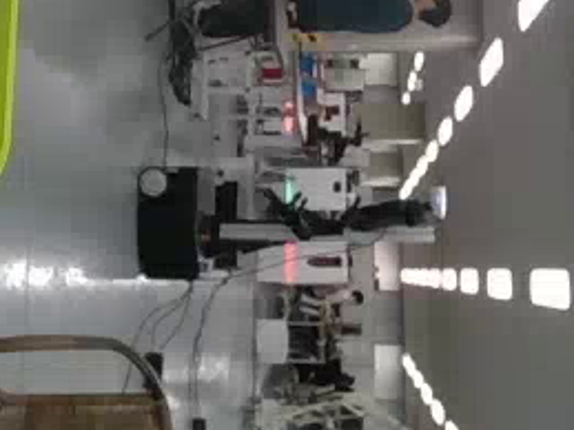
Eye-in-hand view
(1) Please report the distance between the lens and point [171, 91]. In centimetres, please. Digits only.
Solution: 535.3
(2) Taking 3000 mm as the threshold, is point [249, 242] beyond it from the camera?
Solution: Yes.
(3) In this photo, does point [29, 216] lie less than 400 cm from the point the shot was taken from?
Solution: Yes.
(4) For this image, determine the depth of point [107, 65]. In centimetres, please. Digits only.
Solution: 393.7
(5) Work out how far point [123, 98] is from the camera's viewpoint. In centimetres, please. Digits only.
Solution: 421.5
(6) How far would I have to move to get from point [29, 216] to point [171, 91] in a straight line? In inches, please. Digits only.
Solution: 97.6
